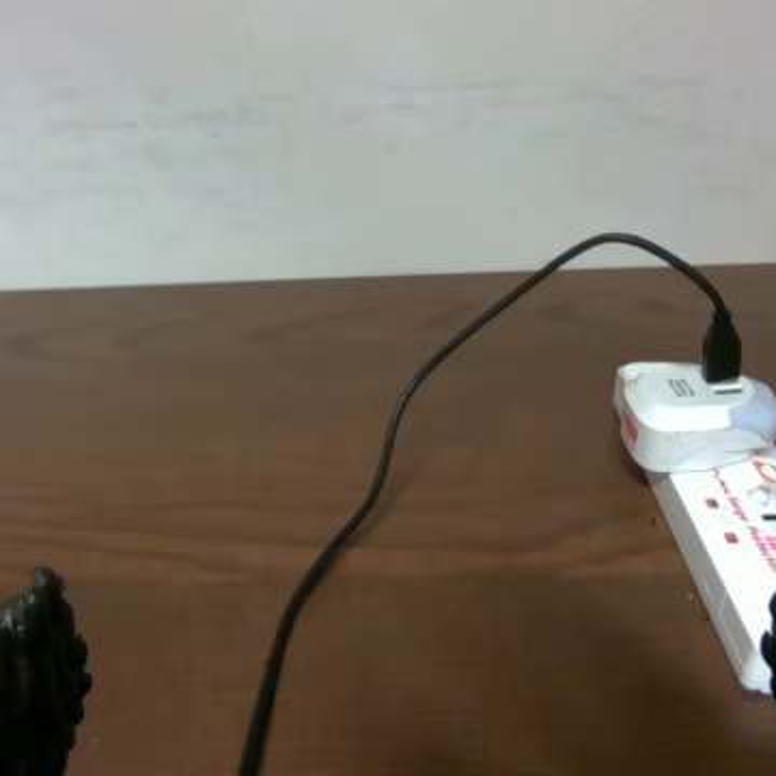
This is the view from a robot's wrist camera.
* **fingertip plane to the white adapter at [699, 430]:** 21.2 centimetres.
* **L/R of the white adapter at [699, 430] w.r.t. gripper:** Right.
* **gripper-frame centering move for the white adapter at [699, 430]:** Right 13.3 centimetres, down 8.1 centimetres.
